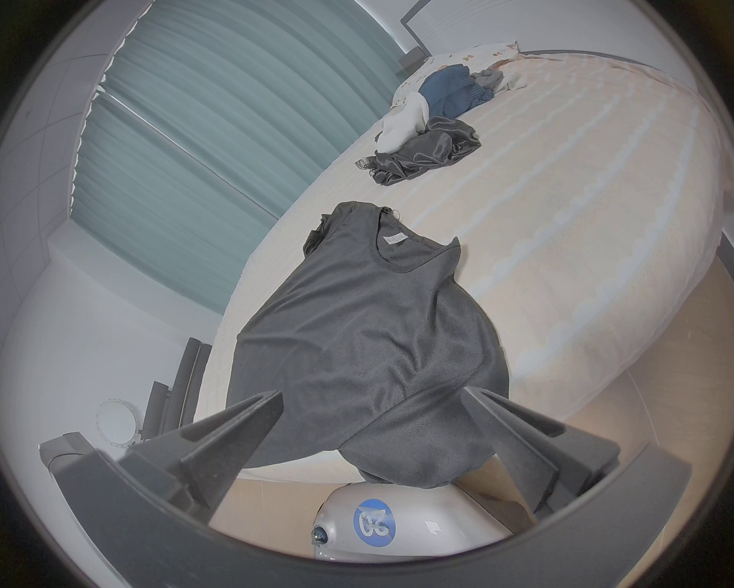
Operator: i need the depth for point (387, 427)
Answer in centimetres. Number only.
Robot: 15.3
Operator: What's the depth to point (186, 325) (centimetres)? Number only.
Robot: 177.3
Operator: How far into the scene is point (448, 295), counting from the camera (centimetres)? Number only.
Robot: 17.8
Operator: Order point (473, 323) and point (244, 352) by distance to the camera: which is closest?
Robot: point (473, 323)
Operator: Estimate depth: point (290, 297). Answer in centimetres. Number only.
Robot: 42.6
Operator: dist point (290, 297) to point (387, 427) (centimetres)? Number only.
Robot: 34.9
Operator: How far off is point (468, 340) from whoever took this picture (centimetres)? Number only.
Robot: 14.8
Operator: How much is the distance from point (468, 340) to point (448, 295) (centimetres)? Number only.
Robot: 4.8
